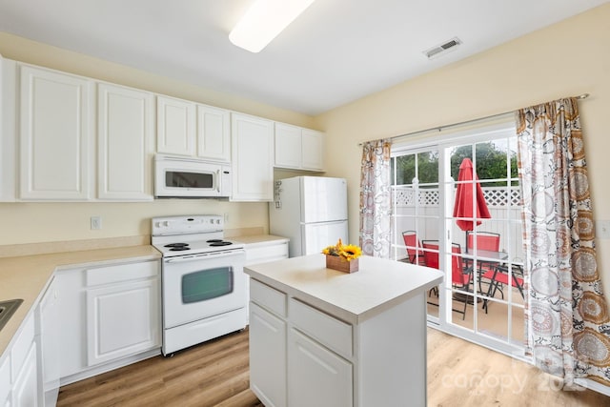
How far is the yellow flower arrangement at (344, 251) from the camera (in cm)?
165.8
